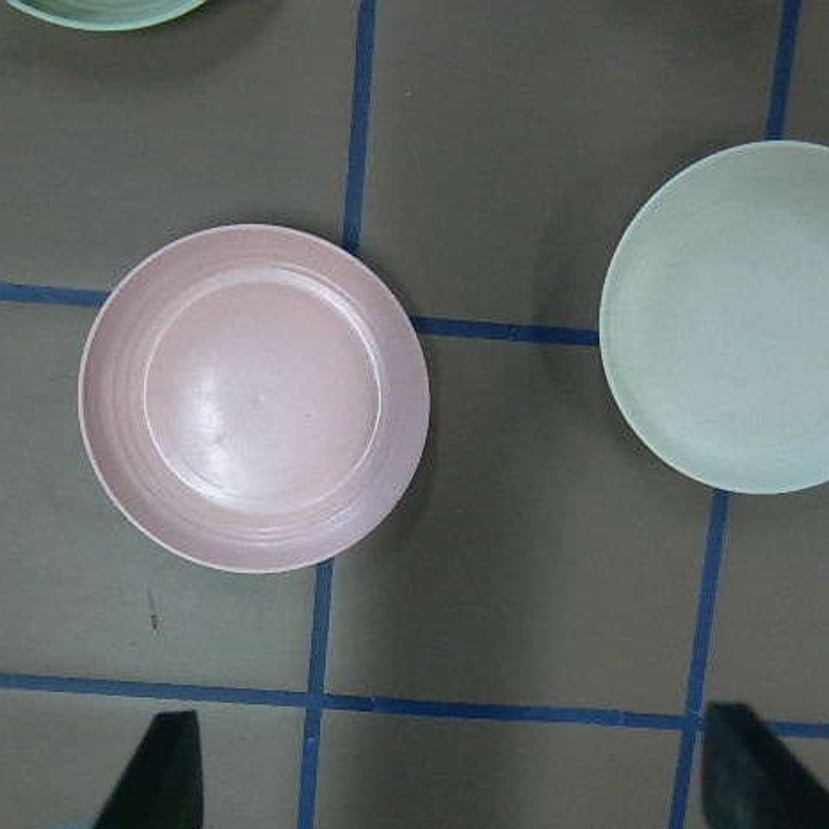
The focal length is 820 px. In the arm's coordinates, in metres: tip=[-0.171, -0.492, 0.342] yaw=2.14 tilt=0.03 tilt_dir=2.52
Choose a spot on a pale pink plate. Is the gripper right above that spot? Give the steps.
Pale pink plate: at (255, 395)
Spot straight below the gripper: (389, 470)
Gap right in the image ≈ -0.078 m
Gap up in the image ≈ 0.047 m
Image right, in the arm's axes = (cos(yaw), sin(yaw)) = (cos(2.14), sin(2.14)) = (-0.539, 0.842)
Image up, in the arm's axes = (-sin(yaw), cos(yaw)) = (-0.842, -0.539)
Move = gap right × image right + gap up × image up = -0.078 × (-0.539, 0.842) + 0.047 × (-0.842, -0.539) = (0.002, -0.091) m
Goal = tip + move = (-0.171, -0.492) + (0.002, -0.091) = (-0.169, -0.583) m
Length of the move = √(0.002² + (-0.091)²) = 0.091 m
Lined up (within 0.02 m)? 0.091 ≥ 0.02, so no
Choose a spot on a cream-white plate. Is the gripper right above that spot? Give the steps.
Cream-white plate: at (769, 317)
Spot straight below the gripper: (389, 470)
Gap right in the image ≈ 0.231 m
Gap up in the image ≈ 0.086 m
Image right, in the arm's axes = (cos(yaw), sin(yaw)) = (cos(2.14), sin(2.14)) = (-0.539, 0.842)
Image up, in the arm's axes = (-sin(yaw), cos(yaw)) = (-0.842, -0.539)
Move = gap right × image right + gap up × image up = 0.231 × (-0.539, 0.842) + 0.086 × (-0.842, -0.539) = (-0.197, 0.148) m
Goal = tip + move = (-0.171, -0.492) + (-0.197, 0.148) = (-0.368, -0.344) m
Length of the move = √((-0.197)² + 0.148²) = 0.246 m
Lined up (within 0.02 m)? 0.246 ≥ 0.02, so no
